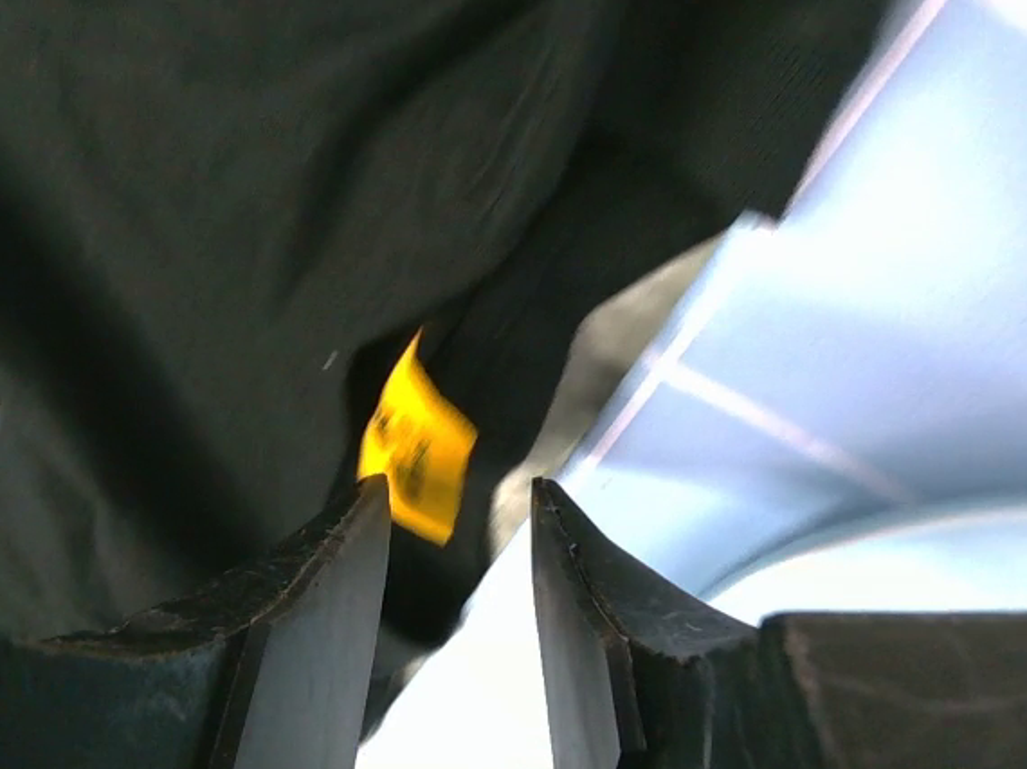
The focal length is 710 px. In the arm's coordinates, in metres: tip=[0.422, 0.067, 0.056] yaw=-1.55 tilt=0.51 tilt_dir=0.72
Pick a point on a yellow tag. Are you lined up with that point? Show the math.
Yellow tag: pixel (415, 443)
Going straight down, the gripper lands at: (506, 424)
Gap right in the picture ≈ -0.011 m
Gap up in the picture ≈ 0.007 m, ignoring height (the point only appears below the landing spot because of the viewpoint)
Picture right, in the arm's axes = (cos(yaw), sin(yaw)) = (cos(-1.55), sin(-1.55)) = (0.021, -1.000)
Picture up, in the arm's axes = (-sin(yaw), cos(yaw)) = (1.000, 0.021)
Move = gap right * picture right + gap up * picture up = -0.011 * (0.021, -1.000) + 0.007 * (1.000, 0.021) = (0.007, 0.011) m
Target = tip + move = (0.422, 0.067) + (0.007, 0.011) = (0.429, 0.078) m
Length of the move = sqrt(0.007^2 + 0.011^2) = 0.013 m
Lined up (within 0.02 m)? 0.013 < 0.02, so yes
